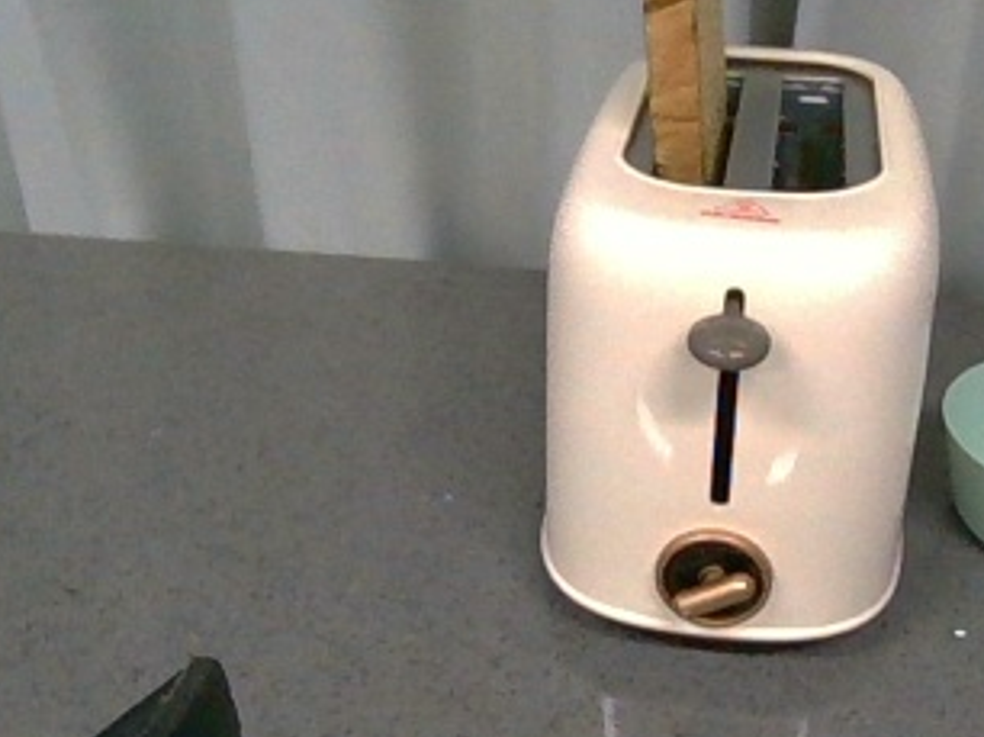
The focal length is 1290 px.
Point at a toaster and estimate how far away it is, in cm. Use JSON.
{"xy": [741, 320], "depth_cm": 37.1}
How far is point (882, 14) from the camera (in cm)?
63.9
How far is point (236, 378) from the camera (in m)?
0.63
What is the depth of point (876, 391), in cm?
39.8
